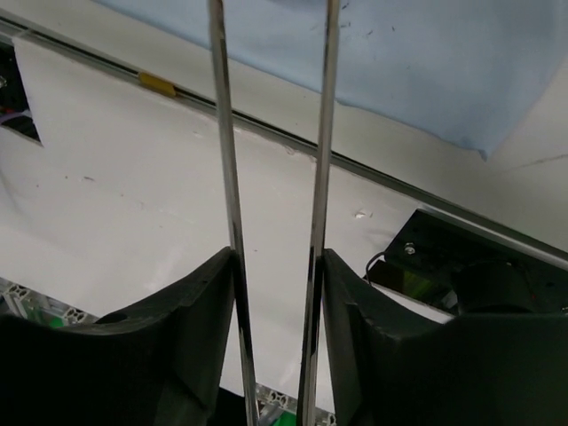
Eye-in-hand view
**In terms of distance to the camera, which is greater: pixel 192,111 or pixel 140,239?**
Pixel 140,239.

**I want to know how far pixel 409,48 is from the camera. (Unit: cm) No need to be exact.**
Approx. 24 centimeters.

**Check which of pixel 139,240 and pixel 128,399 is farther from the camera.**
Pixel 139,240.

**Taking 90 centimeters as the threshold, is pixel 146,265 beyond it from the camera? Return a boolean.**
False

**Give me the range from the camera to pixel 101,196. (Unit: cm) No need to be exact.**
Approx. 44 centimeters.

